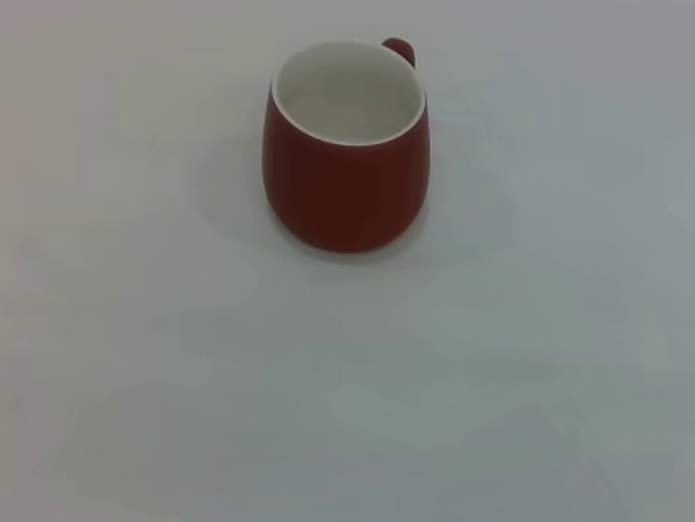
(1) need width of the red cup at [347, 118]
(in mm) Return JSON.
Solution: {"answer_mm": 84}
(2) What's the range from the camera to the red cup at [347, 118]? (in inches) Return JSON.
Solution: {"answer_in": 20.9}
